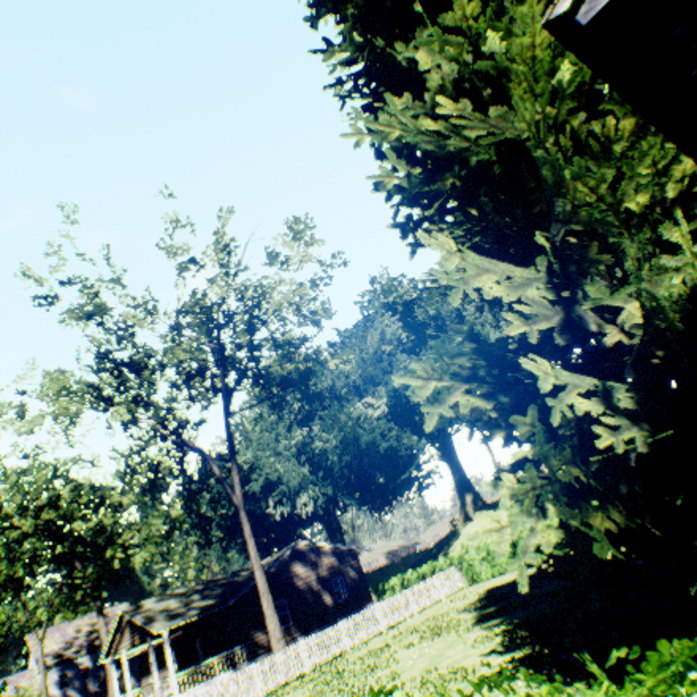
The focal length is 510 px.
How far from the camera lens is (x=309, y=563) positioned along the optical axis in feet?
123

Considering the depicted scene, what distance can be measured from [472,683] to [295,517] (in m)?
44.2

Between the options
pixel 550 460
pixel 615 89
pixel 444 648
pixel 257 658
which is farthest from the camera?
pixel 257 658

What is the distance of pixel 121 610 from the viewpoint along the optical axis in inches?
1315

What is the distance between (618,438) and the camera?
6317 mm

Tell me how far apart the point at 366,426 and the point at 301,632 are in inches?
647

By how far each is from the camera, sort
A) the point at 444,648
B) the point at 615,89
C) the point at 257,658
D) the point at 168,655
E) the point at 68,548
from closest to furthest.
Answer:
the point at 615,89 → the point at 444,648 → the point at 168,655 → the point at 257,658 → the point at 68,548

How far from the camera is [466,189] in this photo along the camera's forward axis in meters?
8.68

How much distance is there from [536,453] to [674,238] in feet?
9.02

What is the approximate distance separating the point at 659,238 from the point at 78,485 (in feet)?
161

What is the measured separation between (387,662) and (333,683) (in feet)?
7.05

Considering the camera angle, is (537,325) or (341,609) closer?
(537,325)

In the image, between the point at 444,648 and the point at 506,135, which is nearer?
the point at 506,135

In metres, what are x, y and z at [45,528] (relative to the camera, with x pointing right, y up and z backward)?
(-28.17, -16.62, -48.82)

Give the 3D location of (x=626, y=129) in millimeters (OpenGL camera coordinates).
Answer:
(4173, 3293, -7334)

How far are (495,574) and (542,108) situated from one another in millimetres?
29938

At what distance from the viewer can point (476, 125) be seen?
26.0 feet

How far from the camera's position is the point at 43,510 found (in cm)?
4462

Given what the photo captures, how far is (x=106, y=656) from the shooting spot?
1434 inches

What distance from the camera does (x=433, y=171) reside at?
8779 mm

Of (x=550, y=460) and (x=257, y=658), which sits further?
(x=257, y=658)

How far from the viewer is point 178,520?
169 feet

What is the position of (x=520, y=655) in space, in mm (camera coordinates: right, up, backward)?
(3835, -6755, -11517)
